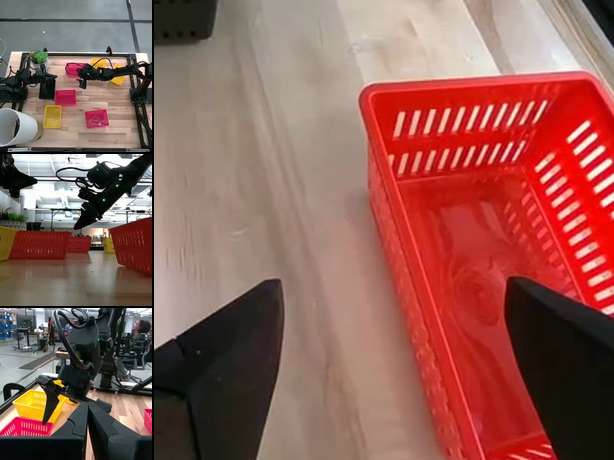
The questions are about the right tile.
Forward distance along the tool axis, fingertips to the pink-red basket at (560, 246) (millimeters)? 112 mm
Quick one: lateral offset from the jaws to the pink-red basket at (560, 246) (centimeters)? 9.0 cm to the right
